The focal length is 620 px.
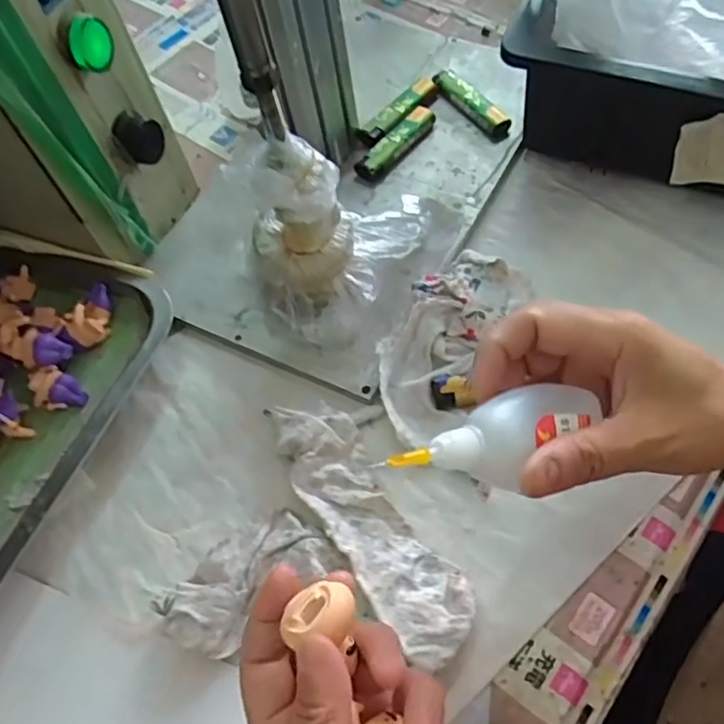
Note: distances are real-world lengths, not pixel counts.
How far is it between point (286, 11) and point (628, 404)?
0.988 feet

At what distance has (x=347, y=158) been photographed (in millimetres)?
499

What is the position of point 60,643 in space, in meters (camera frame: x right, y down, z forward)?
(-0.160, 0.151, 0.336)

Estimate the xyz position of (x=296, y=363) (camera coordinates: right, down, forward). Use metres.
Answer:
(-0.042, 0.002, 0.406)

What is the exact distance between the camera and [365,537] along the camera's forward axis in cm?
33.9

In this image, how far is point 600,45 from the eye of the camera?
1.353ft

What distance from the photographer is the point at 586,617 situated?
310mm

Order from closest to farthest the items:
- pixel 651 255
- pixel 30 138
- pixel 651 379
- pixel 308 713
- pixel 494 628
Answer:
pixel 308 713, pixel 651 379, pixel 494 628, pixel 30 138, pixel 651 255

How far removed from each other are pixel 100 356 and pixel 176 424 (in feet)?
0.233

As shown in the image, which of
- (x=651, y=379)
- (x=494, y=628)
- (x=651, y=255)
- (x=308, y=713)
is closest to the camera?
(x=308, y=713)

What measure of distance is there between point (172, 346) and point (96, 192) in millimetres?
105

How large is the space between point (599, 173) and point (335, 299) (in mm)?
224

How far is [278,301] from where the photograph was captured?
16.22 inches

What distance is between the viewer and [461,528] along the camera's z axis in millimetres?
343

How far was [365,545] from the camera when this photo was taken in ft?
1.099

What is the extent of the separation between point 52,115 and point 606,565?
15.49 inches

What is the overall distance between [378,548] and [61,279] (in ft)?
0.958

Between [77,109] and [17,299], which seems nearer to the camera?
[77,109]

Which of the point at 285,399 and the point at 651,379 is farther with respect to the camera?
the point at 285,399

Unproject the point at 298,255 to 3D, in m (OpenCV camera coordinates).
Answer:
(-0.039, -0.065, 0.393)

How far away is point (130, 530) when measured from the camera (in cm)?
36.5

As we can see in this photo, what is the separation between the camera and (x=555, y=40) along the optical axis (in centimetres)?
41.6

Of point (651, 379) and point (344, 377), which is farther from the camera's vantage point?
point (344, 377)
